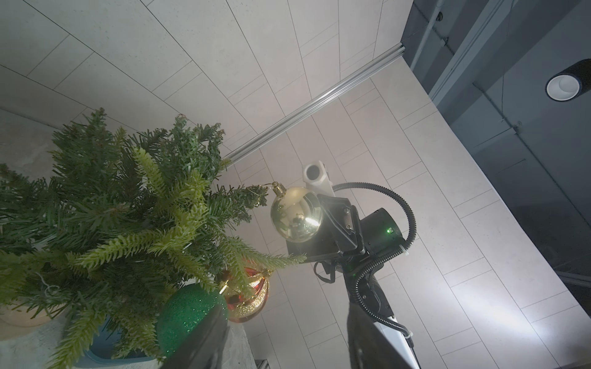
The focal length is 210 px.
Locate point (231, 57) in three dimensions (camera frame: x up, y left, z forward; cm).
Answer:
(31.4, 14.2, 51.5)

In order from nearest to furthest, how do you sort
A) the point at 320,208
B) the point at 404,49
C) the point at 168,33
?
the point at 320,208 → the point at 168,33 → the point at 404,49

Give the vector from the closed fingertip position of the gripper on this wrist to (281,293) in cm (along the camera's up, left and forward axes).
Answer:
(-30.0, 2.6, 66.4)

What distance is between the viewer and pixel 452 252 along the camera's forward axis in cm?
64.8

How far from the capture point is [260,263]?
20.9cm

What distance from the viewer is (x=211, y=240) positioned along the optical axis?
21.0 cm

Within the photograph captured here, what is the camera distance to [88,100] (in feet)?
1.483

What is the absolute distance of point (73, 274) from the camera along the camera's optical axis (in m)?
0.202

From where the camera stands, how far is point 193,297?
0.533ft

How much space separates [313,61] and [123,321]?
70.6 centimetres

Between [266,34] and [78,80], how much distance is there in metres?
0.406

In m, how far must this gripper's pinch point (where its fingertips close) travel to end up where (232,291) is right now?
0.118

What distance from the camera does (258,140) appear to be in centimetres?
84.1

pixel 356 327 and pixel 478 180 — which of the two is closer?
pixel 356 327

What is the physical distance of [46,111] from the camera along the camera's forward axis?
432mm

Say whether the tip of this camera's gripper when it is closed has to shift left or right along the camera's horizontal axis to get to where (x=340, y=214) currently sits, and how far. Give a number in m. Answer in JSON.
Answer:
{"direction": "right", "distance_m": 0.069}

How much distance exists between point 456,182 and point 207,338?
83.1cm

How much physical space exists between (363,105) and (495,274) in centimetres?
65.2

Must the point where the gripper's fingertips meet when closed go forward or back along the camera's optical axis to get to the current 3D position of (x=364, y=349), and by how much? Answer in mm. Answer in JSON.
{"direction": "back", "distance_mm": 23}

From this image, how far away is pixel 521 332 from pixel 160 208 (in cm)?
94.2

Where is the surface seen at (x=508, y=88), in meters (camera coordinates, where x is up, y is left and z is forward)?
(0.867, -1.955, 1.831)

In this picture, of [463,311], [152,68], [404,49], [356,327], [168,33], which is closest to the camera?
[356,327]

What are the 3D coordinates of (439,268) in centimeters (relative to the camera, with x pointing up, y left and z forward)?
(-22.6, -47.9, 65.2)

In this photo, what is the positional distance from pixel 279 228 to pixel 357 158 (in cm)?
61.0

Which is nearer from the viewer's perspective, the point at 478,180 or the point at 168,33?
the point at 168,33

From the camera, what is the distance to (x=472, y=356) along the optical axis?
0.603 meters
